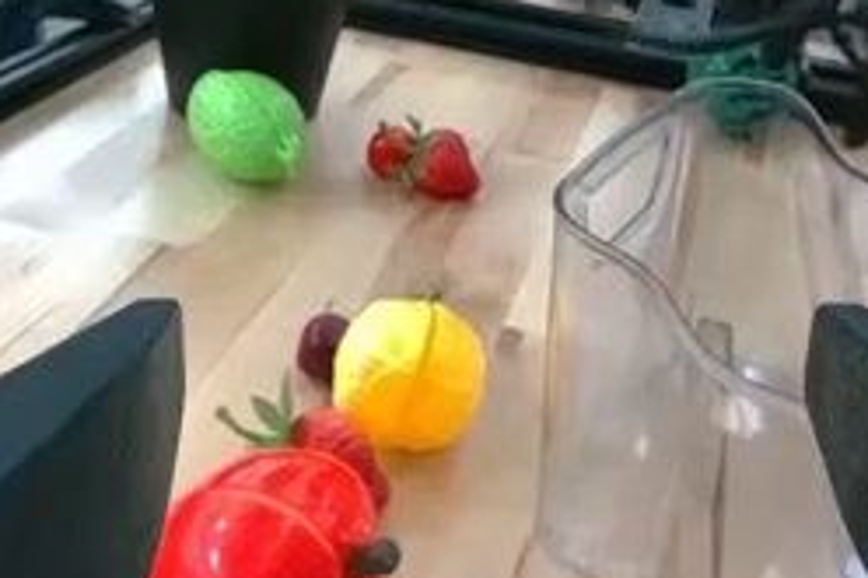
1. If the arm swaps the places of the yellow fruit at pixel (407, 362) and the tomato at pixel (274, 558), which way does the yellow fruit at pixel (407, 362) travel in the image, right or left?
Left.
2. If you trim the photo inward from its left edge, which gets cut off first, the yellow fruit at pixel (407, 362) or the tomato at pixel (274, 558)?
The tomato.
